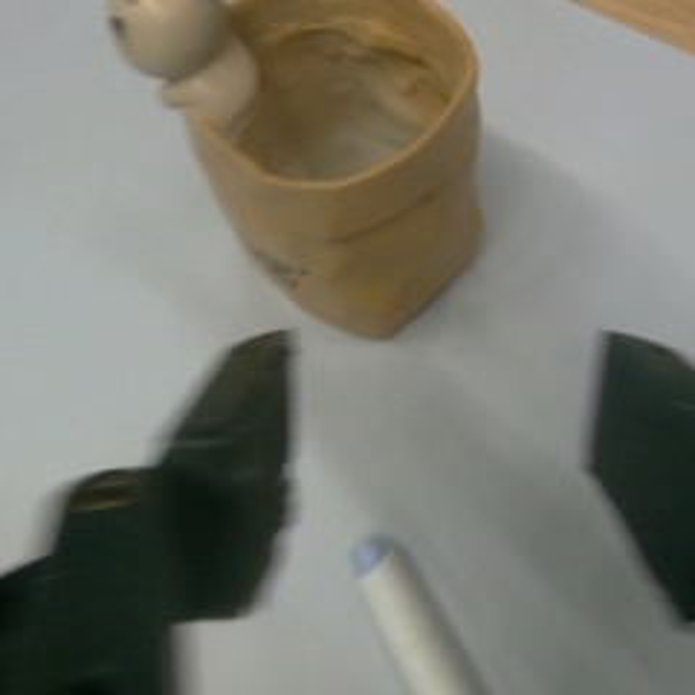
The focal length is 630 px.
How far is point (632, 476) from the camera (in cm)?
8.5
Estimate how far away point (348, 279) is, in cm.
17.0
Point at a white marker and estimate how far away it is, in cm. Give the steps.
Position in the image: (418, 635)
Opposite edges: (387, 637), (437, 608)
Size in pixels = √((437 − 387)² + (637 − 608)²) = 58 px
True size ≈ 1.4 cm
Distance = focal length × true size / size in pixels = 630 × 1.4 / 58 = 15.2 cm
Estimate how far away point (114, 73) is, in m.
0.279
